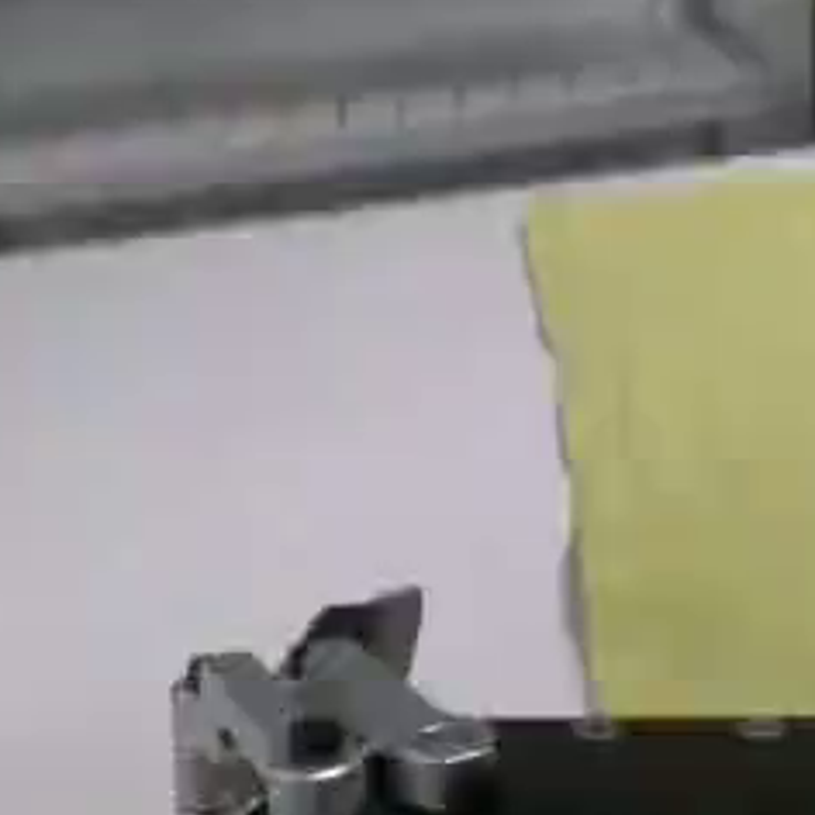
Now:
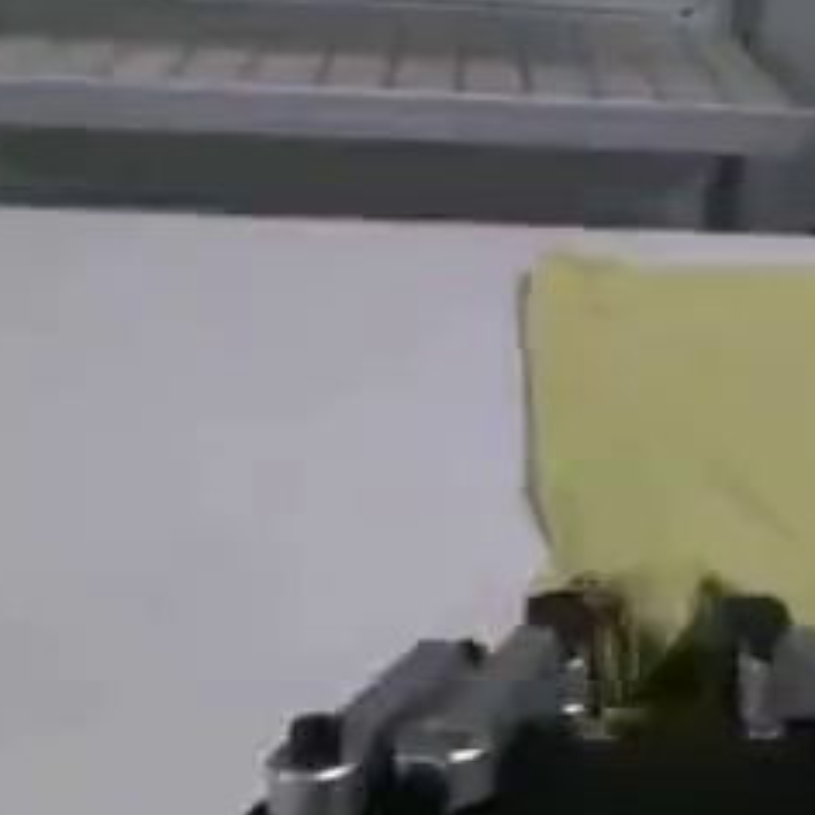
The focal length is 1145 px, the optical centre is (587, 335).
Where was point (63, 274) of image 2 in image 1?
[193, 272]
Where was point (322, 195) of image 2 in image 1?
hidden
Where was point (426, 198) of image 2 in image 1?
hidden
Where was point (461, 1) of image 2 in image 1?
[450, 36]
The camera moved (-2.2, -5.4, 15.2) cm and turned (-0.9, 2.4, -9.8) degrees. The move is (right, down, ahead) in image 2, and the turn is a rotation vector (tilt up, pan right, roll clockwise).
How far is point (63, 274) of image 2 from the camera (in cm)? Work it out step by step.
In image 1: (193, 272)
Lens distortion: small
Without the rotation = (193, 272) rotated by (0.9, -2.4, 9.8) degrees = (157, 182)
Shift in x = 157 - 63 = 94 px
Pixels from centre = 157 - 587 = -430 px
Depth = (focal length * move right - pixels from centre * move ahead) / shift = (1145 * (-2.2) - (-430) * 15.2) / 94 = (-2519 - (-6536)) / 94 = 4017 / 94 = 42.7 cm
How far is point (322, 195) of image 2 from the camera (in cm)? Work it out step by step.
In image 1: hidden, so can't triangulate
Estimated depth ~ 127.3 cm
